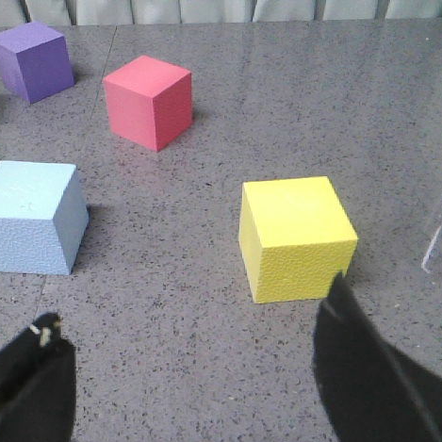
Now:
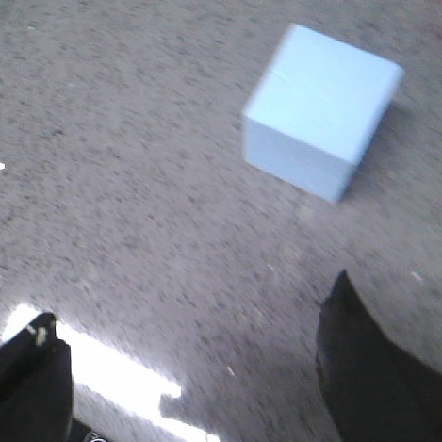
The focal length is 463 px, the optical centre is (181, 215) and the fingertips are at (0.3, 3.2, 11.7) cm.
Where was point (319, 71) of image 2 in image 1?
[20, 179]
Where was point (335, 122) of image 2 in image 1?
[36, 202]
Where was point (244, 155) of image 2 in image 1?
out of view
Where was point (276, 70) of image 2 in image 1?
out of view
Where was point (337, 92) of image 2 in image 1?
[35, 187]
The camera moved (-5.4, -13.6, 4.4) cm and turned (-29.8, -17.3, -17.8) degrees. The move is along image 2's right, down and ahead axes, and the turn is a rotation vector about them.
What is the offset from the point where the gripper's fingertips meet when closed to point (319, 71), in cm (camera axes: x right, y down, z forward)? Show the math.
Same point in image 1: (20, 179)
Lens distortion: small
Without the rotation = (20, 179) rotated by (29.8, 17.3, 17.8) degrees = (212, -124)
Disparity in y = -124 − 71 = -195 px
Pixels from centre = -124 − 215 = -339 px
Depth = (focal length × move down − pixels from centre × move ahead) ÷ disparity = (463 × (-13.6) − (-339) × 4.4) ÷ (-195) = (-6296.8 − (-1491.6)) ÷ (-195) = -4805.2 ÷ (-195) = 24.6 cm
Right of the camera = (x − centre x) × depth ÷ focal length = (319 − 181) × 24.6 ÷ 463 = 7.3 cm
Down from the camera = (y − centre y) × depth ÷ focal length = (71 − 215) × 24.6 ÷ 463 = -7.7 cm
Offset = (right, down, depth) − fingertips = (7.3, -7.7, 24.6) − (0.3, 3.2, 11.7) = (7.0, -10.9, 12.9) cm
If I closed now, would that point be between the fingertips? no
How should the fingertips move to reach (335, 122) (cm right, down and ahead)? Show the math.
Same point in image 1: (36, 202)
Lens distortion: small
Without the rotation = (36, 202) rotated by (29.8, 17.3, 17.8) degrees = (222, -88)
Disparity in y = -88 − 122 = -210 px
Pixels from centre = -88 − 215 = -303 px
Depth = (focal length × move down − pixels from centre × move ahead) ÷ disparity = (463 × (-13.6) − (-303) × 4.4) ÷ (-210) = (-6296.8 − (-1333.2)) ÷ (-210) = -4963.6 ÷ (-210) = 23.6 cm
Right of the camera = (x − centre x) × depth ÷ focal length = (335 − 181) × 23.6 ÷ 463 = 7.8 cm
Down from the camera = (y − centre y) × depth ÷ focal length = (122 − 215) × 23.6 ÷ 463 = -4.7 cm
Offset = (right, down, depth) − fingertips = (7.8, -4.7, 23.6) − (0.3, 3.2, 11.7) = (7.5, -7.9, 11.9) cm
If I closed now, would that point be between the fingertips? no
